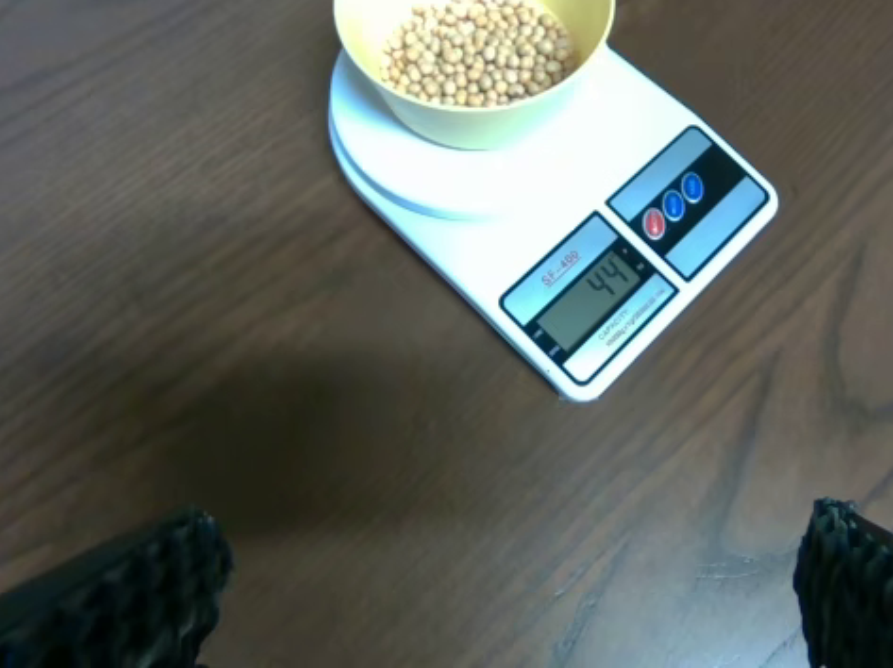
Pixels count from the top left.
[INFO] tool tip to the scale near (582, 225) along axis (centimetres): 21.2
[INFO] required lateral move for the scale: right
